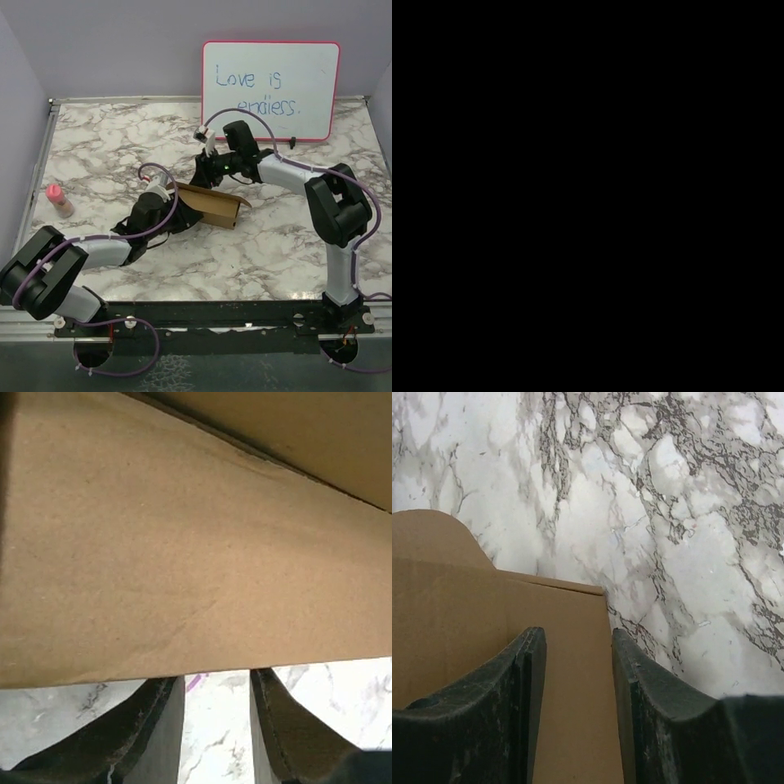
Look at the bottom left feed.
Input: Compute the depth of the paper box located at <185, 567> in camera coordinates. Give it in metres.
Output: 0.099
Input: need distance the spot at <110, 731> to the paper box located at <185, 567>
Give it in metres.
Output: 0.034
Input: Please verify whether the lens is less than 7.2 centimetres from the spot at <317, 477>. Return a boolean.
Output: False
